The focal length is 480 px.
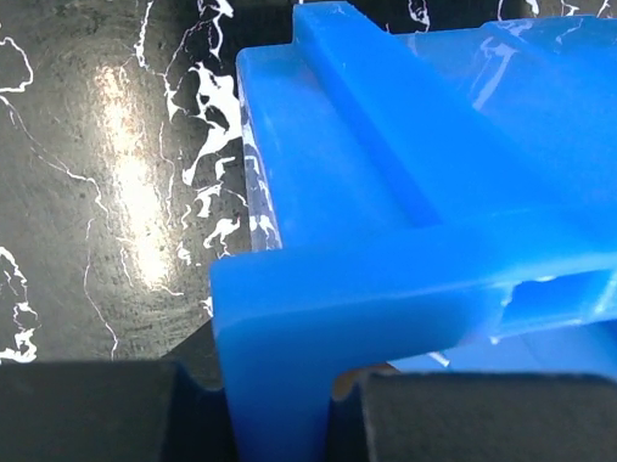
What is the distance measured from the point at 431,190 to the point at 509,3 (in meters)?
0.21

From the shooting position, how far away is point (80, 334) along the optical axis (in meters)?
0.26

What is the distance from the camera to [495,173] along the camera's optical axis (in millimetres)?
73

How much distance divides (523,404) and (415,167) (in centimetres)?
4.5

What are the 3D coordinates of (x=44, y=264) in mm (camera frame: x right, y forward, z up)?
(-136, 237, -17)

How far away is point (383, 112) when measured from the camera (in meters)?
0.09

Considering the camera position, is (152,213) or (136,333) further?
(136,333)

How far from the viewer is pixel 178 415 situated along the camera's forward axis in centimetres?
3.8

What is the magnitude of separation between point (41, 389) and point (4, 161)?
217 millimetres

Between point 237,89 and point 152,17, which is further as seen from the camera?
point 237,89

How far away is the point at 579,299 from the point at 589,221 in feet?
0.03

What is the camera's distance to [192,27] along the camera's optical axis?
0.682 feet

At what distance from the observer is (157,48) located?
20.8cm

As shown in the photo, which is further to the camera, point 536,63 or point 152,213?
point 152,213

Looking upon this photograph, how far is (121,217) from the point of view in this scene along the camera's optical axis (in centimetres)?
23.6

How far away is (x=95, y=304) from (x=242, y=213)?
0.10 metres

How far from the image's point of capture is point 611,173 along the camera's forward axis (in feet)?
0.27

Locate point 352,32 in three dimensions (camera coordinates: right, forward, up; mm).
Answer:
(12, 129, 54)

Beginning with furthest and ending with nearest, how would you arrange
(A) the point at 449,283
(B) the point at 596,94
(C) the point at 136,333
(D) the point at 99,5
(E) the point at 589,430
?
(C) the point at 136,333, (D) the point at 99,5, (B) the point at 596,94, (A) the point at 449,283, (E) the point at 589,430

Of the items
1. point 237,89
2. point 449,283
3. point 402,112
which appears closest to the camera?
point 449,283

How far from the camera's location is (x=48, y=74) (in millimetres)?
202

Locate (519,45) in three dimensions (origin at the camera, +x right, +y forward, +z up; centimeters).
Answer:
(6.1, 13.9, 5.4)

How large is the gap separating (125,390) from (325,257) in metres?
0.03
